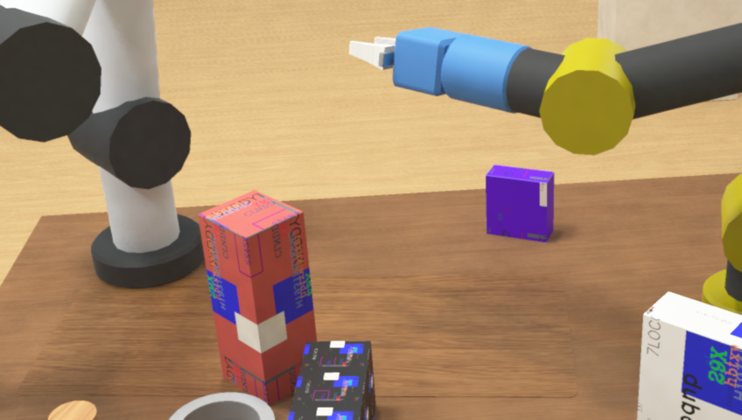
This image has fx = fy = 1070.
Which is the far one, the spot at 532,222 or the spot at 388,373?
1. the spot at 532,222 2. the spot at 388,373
1

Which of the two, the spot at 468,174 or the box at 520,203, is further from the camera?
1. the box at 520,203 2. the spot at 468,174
2

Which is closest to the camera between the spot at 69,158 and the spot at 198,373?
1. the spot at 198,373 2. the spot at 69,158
1

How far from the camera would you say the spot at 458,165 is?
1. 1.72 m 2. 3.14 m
2

